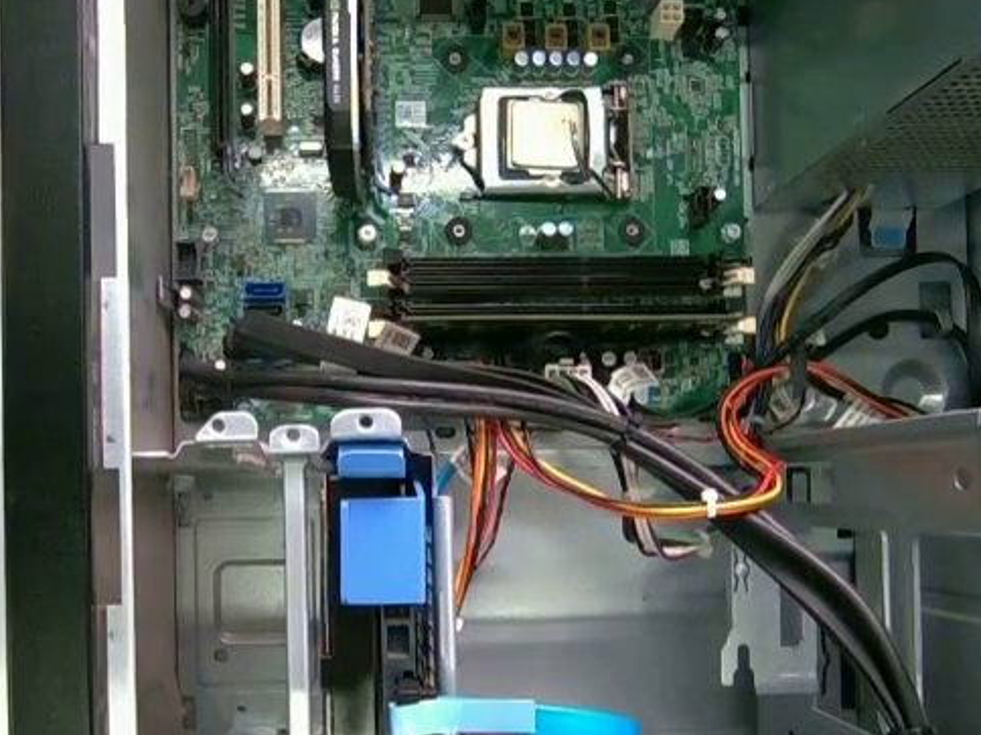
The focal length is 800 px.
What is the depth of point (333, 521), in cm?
20.0
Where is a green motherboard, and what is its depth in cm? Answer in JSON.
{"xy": [258, 213], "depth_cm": 33.6}
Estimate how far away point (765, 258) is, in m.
0.354
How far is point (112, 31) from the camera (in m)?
0.188
